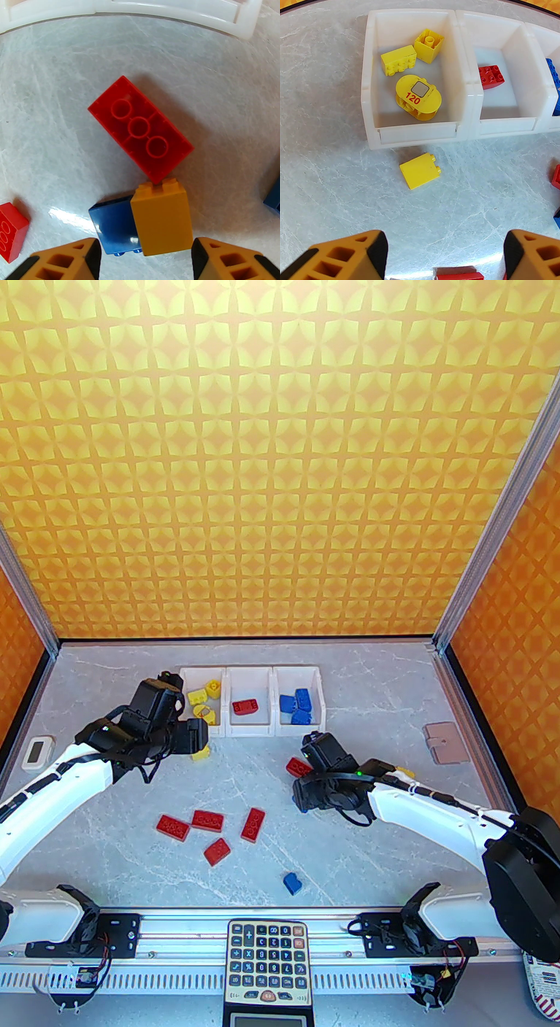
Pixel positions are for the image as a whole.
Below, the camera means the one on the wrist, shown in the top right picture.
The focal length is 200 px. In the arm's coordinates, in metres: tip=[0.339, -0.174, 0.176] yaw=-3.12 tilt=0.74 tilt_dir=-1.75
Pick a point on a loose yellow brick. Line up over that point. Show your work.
Loose yellow brick: pixel (420, 170)
Spot straight below the gripper: (406, 204)
Gap right in the image ≈ 0.014 m
Gap up in the image ≈ 0.043 m
Image right, in the arm's axes = (cos(yaw), sin(yaw)) = (cos(-3.12), sin(-3.12)) = (-1.000, -0.022)
Image up, in the arm's axes = (-sin(yaw), cos(yaw)) = (0.022, -1.000)
Move = gap right * image right + gap up * image up = 0.014 * (-1.000, -0.022) + 0.043 * (0.022, -1.000) = (-0.013, -0.043) m
Target = tip + move = (0.339, -0.174) + (-0.013, -0.043) = (0.326, -0.217) m
Length of the move = sqrt((-0.013)^2 + (-0.043)^2) = 0.045 m
Lined up before the move (within 0.02 m)? 0.045 >= 0.02, so no
